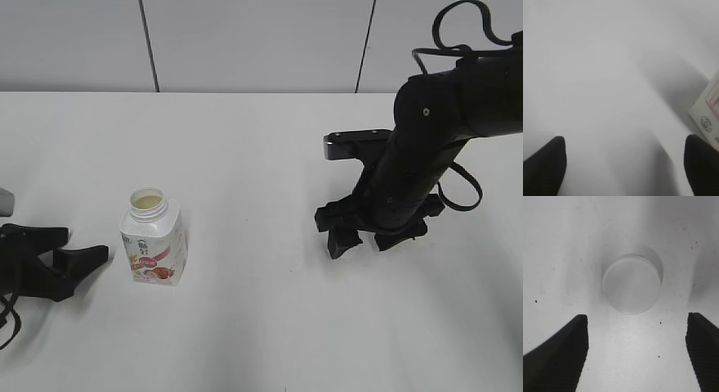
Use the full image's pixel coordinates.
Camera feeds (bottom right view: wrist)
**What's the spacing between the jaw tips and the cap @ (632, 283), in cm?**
3.3 centimeters.

